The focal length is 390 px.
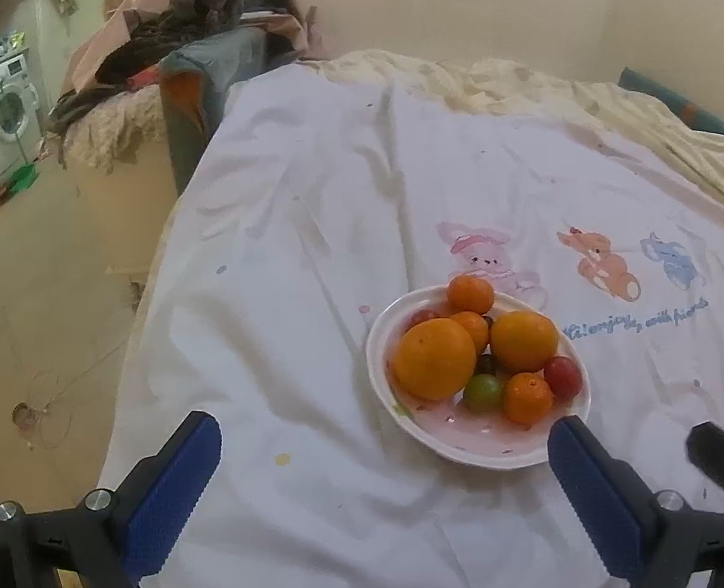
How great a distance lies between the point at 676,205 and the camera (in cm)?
59.7

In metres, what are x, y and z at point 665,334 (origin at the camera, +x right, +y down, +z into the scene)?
(0.359, 0.045, 0.357)

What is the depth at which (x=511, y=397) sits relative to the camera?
282 mm

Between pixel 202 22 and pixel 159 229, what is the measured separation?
47.5cm

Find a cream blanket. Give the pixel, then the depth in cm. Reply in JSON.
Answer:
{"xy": [697, 154], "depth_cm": 67.9}

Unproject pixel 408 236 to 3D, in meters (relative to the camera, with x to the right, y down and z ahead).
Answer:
(0.052, -0.065, 0.431)

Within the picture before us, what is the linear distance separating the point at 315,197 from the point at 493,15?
4.850ft

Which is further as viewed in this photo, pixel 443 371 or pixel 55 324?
pixel 55 324

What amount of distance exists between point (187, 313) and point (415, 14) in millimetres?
1540

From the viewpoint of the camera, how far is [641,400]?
0.294 metres

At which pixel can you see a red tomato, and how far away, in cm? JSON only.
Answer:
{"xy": [562, 378], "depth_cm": 28.4}

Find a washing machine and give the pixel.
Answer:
(6, 110)

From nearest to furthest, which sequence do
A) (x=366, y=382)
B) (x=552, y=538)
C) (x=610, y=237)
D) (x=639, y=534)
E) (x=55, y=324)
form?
(x=639, y=534) < (x=552, y=538) < (x=366, y=382) < (x=610, y=237) < (x=55, y=324)

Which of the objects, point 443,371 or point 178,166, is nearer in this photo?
point 443,371

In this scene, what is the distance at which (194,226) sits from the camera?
40.8 centimetres

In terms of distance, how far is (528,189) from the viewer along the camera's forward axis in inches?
21.73

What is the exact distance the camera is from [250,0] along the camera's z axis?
1.003m

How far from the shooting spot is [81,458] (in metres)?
0.663

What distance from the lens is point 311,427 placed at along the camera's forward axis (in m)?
0.265

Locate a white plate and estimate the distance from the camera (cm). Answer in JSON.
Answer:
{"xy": [482, 457], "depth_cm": 24.2}

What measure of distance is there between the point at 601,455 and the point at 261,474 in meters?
0.212
